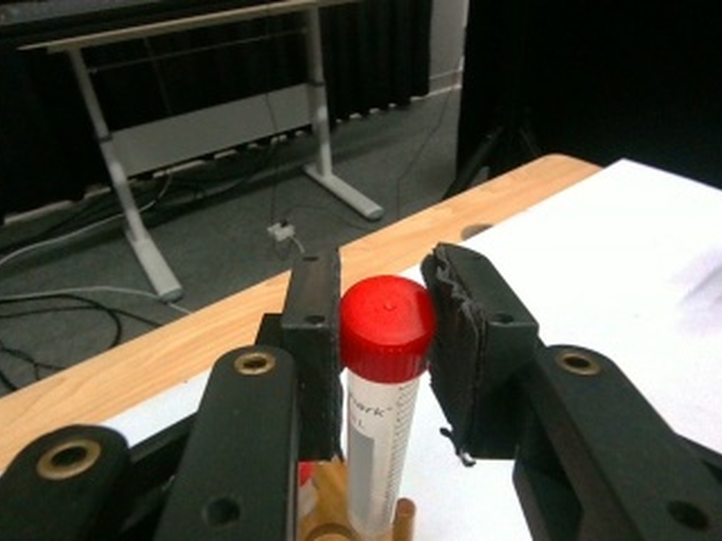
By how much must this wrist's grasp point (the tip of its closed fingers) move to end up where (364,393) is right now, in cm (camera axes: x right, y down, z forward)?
(-0.5, 1.7, -1.7)

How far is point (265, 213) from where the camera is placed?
70.48 inches

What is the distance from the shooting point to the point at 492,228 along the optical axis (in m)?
0.528

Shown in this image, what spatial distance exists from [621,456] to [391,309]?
45 millimetres

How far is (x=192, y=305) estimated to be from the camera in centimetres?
138.0

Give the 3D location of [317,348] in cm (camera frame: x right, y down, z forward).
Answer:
(-0.7, 1.2, 7.6)

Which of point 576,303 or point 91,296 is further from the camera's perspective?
point 91,296

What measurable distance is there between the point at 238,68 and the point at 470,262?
187.9 centimetres

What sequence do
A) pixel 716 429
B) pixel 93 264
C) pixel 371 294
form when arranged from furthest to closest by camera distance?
pixel 93 264, pixel 716 429, pixel 371 294

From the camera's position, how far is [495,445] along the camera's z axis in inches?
3.21

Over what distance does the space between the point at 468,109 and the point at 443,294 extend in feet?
5.068

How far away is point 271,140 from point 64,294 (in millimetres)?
1148

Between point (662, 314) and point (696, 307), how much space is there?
32 mm

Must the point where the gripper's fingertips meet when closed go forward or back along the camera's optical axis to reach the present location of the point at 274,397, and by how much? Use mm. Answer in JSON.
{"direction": "back", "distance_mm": 49}

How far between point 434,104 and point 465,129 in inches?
46.61

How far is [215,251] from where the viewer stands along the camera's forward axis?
5.256 ft

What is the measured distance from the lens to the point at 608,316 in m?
0.414

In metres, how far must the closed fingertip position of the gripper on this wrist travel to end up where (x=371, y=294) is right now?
0.019

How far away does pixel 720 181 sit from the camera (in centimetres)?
98.7

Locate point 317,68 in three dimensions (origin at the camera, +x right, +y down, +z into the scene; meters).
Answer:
(-0.153, -0.692, 1.666)

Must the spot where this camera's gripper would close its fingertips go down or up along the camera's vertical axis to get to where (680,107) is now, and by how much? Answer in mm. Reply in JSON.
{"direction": "up", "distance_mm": 343}

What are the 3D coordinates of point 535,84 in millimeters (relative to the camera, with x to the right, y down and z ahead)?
(501, -536, 1424)

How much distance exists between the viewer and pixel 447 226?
568 mm

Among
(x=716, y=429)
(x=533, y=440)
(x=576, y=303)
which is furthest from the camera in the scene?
(x=576, y=303)

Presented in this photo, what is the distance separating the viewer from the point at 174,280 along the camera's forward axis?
1.434m

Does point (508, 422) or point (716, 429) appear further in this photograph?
point (716, 429)

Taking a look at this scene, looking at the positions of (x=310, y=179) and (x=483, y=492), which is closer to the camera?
(x=483, y=492)
